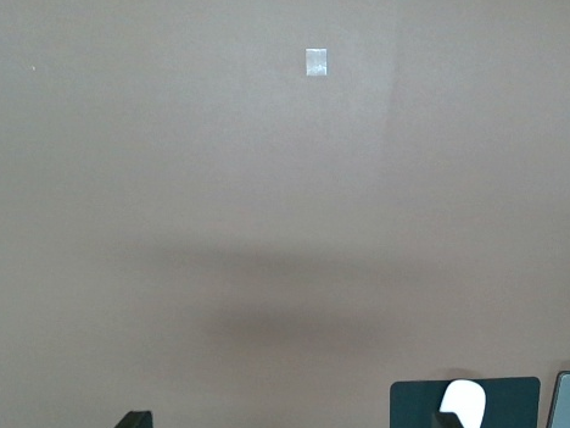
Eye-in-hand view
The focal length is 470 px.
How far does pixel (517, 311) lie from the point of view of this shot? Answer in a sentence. That's 589mm.
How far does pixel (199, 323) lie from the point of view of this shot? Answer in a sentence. That's 612mm.
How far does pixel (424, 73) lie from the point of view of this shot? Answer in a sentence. That's 555mm.
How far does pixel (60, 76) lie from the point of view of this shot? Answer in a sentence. That's 581mm.
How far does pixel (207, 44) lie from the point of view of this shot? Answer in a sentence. That's 565mm.
